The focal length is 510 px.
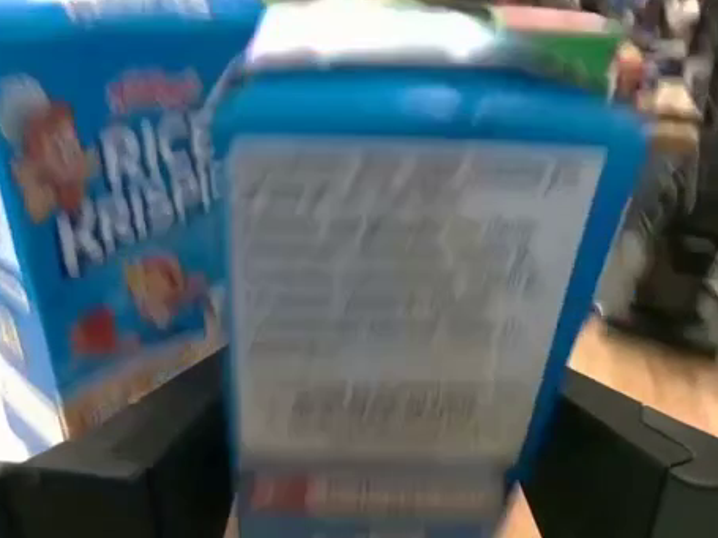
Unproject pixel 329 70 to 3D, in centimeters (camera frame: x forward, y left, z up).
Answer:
(5.6, 0.3, 2.2)

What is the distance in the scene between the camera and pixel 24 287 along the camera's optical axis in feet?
0.327

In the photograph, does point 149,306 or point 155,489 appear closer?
point 155,489

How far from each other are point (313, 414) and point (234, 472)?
0.018m

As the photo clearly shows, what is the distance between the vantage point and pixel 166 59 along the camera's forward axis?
105 millimetres

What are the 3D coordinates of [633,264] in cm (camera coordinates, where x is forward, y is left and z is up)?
(49.7, -26.0, 0.5)

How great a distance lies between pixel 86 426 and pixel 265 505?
0.067m

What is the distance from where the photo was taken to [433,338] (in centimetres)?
6.6

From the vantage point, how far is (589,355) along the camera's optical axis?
1.544 feet

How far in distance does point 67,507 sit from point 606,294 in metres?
0.535

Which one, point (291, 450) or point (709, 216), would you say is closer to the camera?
point (291, 450)

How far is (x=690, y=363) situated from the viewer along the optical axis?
0.473 metres

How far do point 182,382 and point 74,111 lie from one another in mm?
56

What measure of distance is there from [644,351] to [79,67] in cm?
51.6

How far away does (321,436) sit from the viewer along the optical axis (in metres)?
0.072

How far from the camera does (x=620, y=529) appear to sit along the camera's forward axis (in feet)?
0.223

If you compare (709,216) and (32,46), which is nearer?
(32,46)

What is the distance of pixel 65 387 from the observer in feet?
0.367

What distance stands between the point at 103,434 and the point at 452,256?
0.159 feet

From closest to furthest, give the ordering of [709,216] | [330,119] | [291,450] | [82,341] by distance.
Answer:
1. [330,119]
2. [291,450]
3. [82,341]
4. [709,216]

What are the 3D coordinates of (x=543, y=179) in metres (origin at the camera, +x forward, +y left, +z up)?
(0.057, -0.020, 0.010)

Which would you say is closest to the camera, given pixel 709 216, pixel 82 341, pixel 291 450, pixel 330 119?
pixel 330 119

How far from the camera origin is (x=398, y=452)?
0.074 metres
